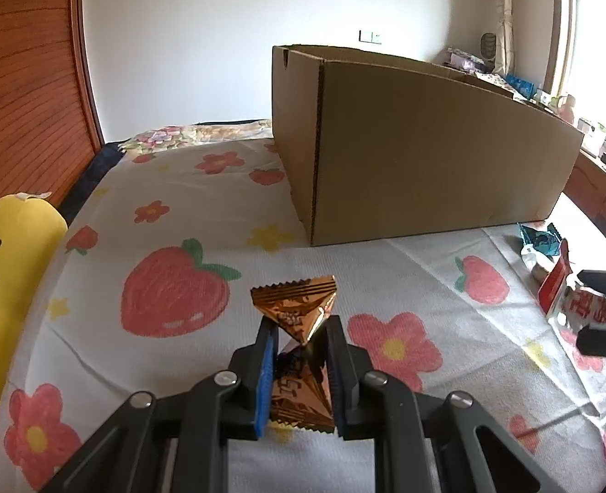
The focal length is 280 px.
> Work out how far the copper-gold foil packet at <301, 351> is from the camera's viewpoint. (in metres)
Maybe 0.104 m.
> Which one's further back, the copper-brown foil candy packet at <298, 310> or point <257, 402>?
The copper-brown foil candy packet at <298, 310>, I'd say.
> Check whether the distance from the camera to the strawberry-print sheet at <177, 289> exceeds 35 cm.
No.
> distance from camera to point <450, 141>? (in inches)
Estimated at 6.0 in.
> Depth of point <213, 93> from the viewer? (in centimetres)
161.2 cm or so.
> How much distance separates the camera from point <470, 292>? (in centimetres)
Roughly 16.9 cm from the viewpoint.
